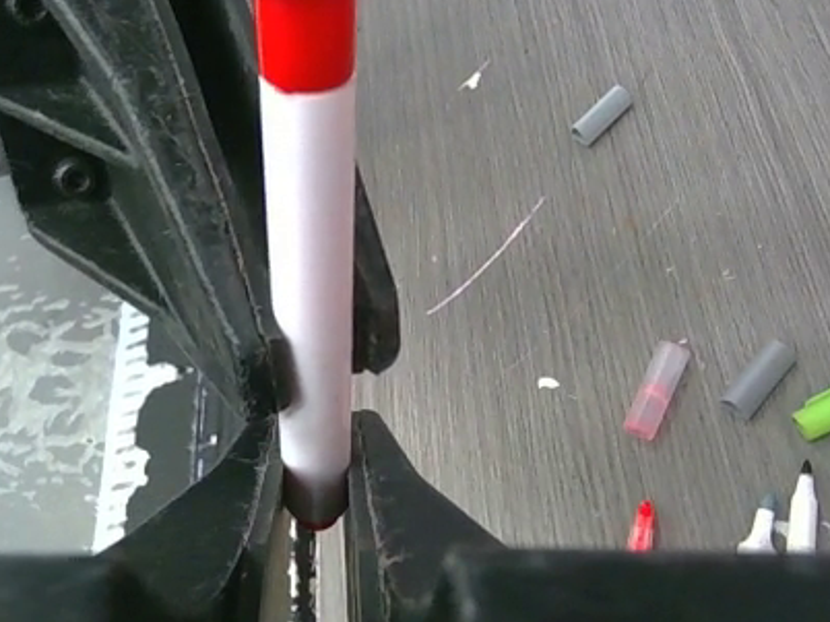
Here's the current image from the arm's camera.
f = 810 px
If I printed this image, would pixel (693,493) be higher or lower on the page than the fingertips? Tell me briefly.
Pixel (693,493) is lower in the image.
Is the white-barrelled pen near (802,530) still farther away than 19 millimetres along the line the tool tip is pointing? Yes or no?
yes
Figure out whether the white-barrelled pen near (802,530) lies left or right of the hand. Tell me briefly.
right
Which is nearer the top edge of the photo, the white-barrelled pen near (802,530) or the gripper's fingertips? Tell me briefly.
The gripper's fingertips are nearer the top of the photo than the white-barrelled pen near (802,530).
